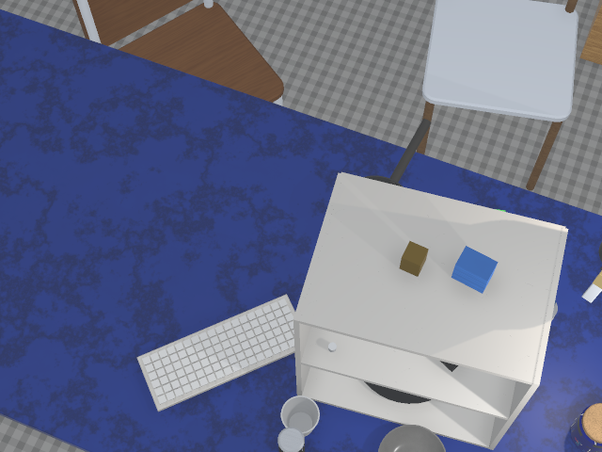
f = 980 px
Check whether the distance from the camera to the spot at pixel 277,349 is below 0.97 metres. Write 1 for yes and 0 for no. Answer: 0
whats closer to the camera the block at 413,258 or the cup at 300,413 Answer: block
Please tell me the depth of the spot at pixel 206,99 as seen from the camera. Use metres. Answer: 2.44
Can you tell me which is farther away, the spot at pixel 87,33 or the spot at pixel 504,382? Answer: spot at pixel 87,33
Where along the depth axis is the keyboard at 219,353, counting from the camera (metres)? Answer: 2.13
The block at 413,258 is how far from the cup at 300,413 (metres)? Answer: 0.56
